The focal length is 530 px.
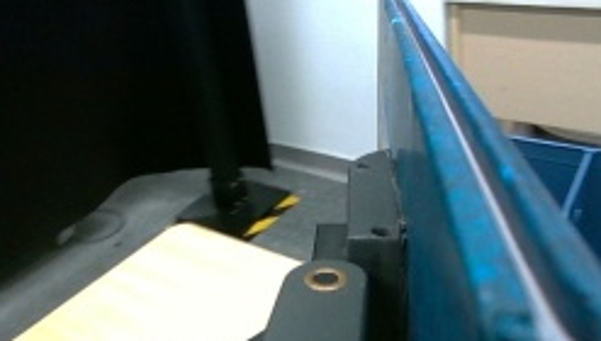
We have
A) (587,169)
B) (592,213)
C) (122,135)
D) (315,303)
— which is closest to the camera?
(315,303)

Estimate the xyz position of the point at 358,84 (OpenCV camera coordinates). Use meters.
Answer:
(0.202, -0.292, 1.772)

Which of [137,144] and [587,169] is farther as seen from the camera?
[137,144]

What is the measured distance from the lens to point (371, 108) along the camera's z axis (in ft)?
5.889

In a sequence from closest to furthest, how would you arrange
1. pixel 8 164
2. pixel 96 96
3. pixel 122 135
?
pixel 8 164 < pixel 96 96 < pixel 122 135

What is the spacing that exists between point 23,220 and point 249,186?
72.6cm

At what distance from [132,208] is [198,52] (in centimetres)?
73.2

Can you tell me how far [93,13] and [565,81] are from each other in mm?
1365

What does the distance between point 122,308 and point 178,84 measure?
119.3 cm

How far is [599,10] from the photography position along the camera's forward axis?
3.976ft

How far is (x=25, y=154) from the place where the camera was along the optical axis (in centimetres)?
162.2

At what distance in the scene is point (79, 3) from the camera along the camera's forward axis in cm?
158.3

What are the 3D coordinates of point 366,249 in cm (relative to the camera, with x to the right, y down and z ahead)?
(1.1, 1.3, 8.8)

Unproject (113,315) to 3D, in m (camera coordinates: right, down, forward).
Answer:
(-0.218, 0.172, 0.662)

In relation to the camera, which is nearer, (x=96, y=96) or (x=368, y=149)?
(x=96, y=96)

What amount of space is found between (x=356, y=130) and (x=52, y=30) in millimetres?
980

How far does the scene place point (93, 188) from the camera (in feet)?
6.106

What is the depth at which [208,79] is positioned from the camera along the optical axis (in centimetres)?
170.0

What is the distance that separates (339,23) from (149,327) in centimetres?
128.4

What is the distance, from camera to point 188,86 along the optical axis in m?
1.720

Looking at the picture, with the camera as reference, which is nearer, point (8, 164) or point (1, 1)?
point (1, 1)

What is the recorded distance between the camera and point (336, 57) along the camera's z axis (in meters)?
1.774

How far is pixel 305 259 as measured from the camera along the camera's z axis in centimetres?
162.9
